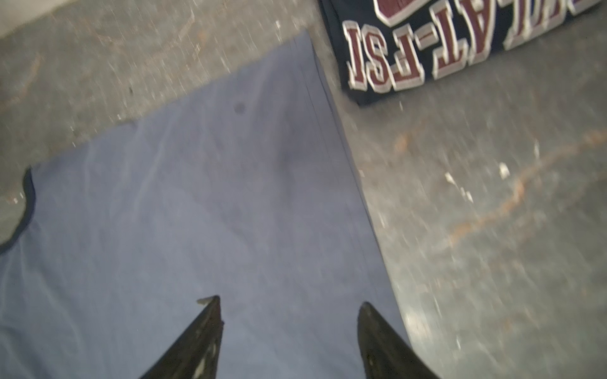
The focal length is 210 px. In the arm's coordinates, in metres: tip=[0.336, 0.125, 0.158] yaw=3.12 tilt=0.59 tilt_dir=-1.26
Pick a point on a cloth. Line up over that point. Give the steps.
Cloth: pixel (209, 200)
Where the gripper would land: (317, 250)
Gap right in the image ≈ -0.133 m
Gap up in the image ≈ 0.053 m
Image right, in the arm's axes = (cos(yaw), sin(yaw)) = (cos(3.12), sin(3.12)) = (-1.000, 0.022)
Image up, in the arm's axes = (-sin(yaw), cos(yaw)) = (-0.022, -1.000)
Move = gap right * image right + gap up * image up = -0.133 * (-1.000, 0.022) + 0.053 * (-0.022, -1.000) = (0.132, -0.056) m
Target = tip + move = (0.336, 0.125) + (0.132, -0.056) = (0.468, 0.069) m
Distance to move = sqrt(0.132^2 + (-0.056)^2) = 0.143 m
Already lined up (within 0.02 m)? 0.143 >= 0.02, so no
